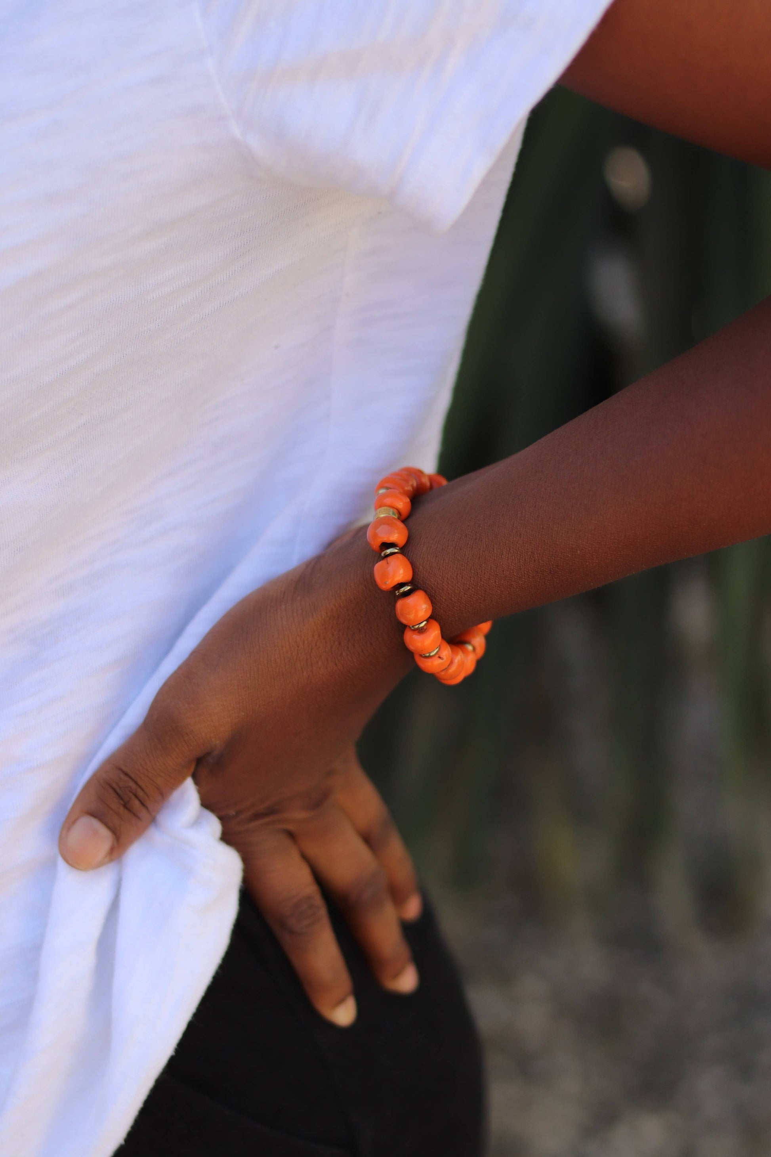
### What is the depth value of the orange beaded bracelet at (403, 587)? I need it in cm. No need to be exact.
About 46cm.

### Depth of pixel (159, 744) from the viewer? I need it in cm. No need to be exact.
About 47cm.

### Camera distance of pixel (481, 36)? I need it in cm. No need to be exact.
About 38cm.

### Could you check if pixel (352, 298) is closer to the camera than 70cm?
Yes.

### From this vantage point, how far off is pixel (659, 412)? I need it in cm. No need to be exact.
About 43cm.

